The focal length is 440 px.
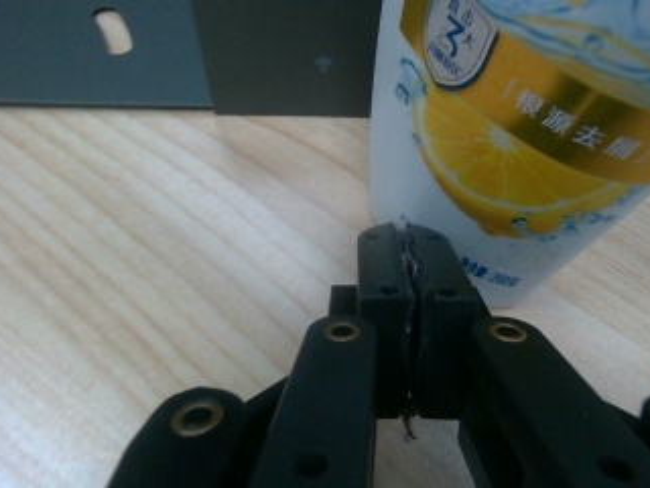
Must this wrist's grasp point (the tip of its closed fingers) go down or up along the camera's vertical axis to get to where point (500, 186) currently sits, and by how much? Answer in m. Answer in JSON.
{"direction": "up", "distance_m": 0.017}

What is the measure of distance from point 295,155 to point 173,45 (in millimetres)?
60

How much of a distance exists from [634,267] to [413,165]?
0.255 ft

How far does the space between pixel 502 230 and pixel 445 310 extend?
0.078 ft

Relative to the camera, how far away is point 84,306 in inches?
4.23

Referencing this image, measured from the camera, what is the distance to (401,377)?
79mm

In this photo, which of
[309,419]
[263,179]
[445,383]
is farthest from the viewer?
[263,179]

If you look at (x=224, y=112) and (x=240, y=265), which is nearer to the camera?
(x=240, y=265)

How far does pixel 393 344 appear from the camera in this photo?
77mm

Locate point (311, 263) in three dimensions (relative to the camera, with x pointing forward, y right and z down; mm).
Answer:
(115, -3, 5)

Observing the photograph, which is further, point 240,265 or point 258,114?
point 258,114

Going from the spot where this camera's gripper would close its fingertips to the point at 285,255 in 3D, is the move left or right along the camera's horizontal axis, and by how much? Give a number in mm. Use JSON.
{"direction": "left", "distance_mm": 27}

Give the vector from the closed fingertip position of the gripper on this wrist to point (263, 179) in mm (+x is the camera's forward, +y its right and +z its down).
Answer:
(16, -34, -24)

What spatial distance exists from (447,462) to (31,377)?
0.299ft

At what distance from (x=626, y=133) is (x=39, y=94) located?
150 mm

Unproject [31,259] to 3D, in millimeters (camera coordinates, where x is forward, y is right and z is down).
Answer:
(113, -72, 4)

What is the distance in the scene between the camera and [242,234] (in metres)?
0.119

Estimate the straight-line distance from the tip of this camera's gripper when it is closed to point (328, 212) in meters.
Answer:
0.024

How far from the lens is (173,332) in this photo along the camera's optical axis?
105 mm

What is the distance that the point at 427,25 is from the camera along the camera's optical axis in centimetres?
7.1

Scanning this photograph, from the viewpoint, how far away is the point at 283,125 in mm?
138

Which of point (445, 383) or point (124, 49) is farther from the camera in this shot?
point (124, 49)

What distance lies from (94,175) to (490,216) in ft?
0.343

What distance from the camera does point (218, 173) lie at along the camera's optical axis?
0.127 m

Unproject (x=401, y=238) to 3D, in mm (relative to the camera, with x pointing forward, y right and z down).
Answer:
(92, 16, -1)

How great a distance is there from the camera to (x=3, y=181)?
123mm

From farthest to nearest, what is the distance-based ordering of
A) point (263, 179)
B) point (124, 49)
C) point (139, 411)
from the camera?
point (124, 49), point (263, 179), point (139, 411)
